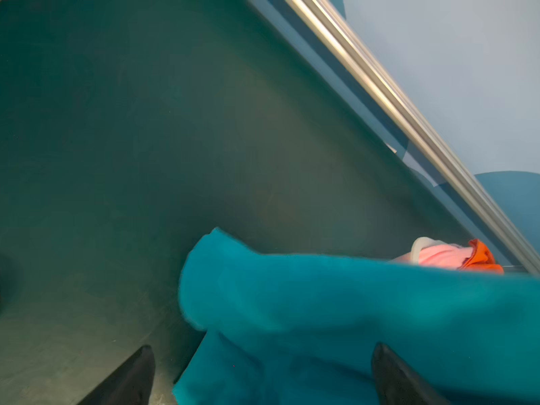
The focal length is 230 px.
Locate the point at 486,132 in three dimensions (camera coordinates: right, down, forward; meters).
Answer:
(0.388, -0.116, 0.419)

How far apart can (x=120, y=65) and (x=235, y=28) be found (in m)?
0.192

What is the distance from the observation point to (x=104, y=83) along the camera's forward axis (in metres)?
0.261

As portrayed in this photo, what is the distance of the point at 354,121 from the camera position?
47.0 cm

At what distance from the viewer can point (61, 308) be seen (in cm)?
20.2

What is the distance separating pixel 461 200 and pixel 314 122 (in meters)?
0.393

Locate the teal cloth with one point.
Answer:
(363, 315)

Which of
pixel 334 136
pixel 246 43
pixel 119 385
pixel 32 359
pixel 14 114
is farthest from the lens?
pixel 334 136

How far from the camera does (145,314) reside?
0.232 m

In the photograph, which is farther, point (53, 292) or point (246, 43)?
point (246, 43)

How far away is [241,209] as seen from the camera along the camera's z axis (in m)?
0.309

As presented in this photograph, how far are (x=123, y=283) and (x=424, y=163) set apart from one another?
55.8 cm

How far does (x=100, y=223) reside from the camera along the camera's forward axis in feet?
0.756

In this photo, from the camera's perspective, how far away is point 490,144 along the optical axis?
0.429 m

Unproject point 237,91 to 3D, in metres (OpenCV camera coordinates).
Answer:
(-0.049, -0.156, 0.348)

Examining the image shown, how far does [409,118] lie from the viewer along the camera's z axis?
1.333ft

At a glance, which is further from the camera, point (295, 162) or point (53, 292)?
point (295, 162)

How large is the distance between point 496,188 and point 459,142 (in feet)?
0.458
